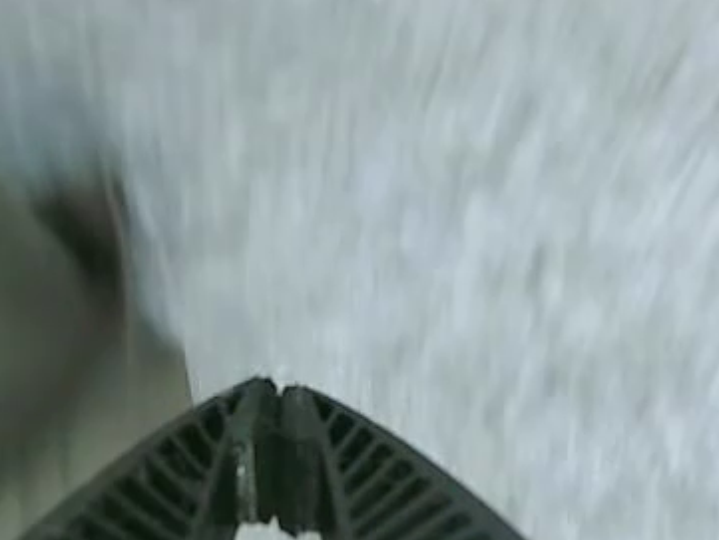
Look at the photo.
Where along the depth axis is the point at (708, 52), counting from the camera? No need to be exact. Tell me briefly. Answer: The distance from the camera to the point at (708, 52) is 18cm.
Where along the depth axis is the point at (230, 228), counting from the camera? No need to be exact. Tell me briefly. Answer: The distance from the camera to the point at (230, 228) is 18cm.
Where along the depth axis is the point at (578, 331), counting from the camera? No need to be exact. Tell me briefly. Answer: The distance from the camera to the point at (578, 331) is 18cm.
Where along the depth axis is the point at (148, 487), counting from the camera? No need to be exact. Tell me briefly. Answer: The distance from the camera to the point at (148, 487) is 10cm.
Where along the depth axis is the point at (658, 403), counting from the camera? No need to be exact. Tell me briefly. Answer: The distance from the camera to the point at (658, 403) is 18cm.
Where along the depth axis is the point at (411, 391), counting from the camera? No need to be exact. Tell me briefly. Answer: The distance from the camera to the point at (411, 391) is 18cm.
